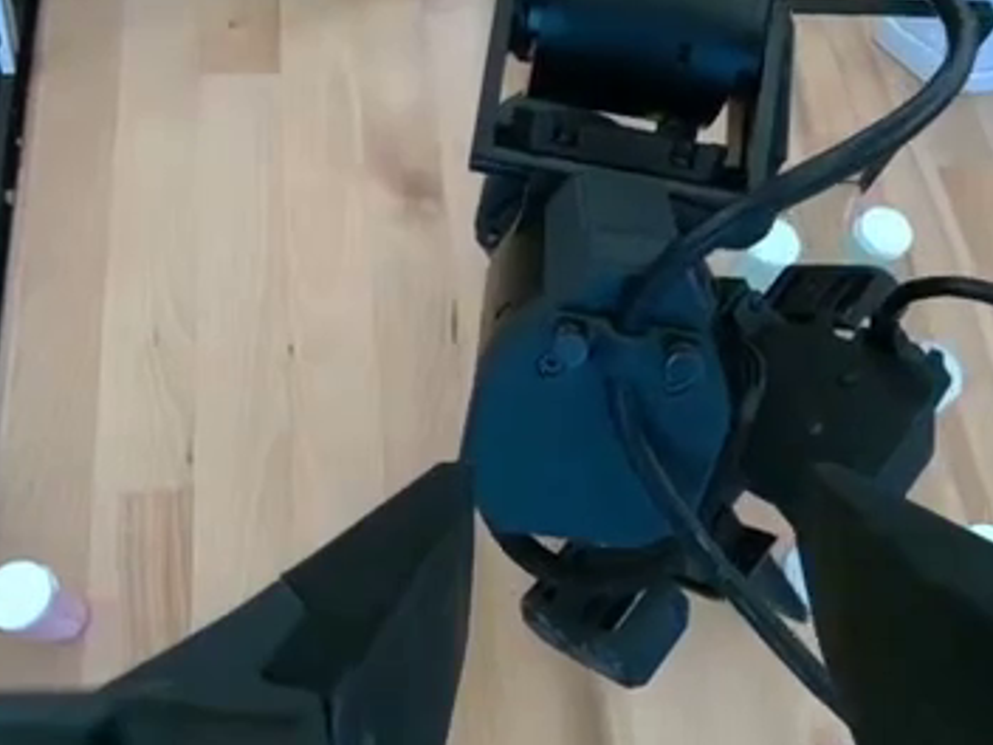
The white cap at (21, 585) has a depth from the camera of 14.3 in.
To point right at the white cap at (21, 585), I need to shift 8.6 in to the left and 6.3 in down.
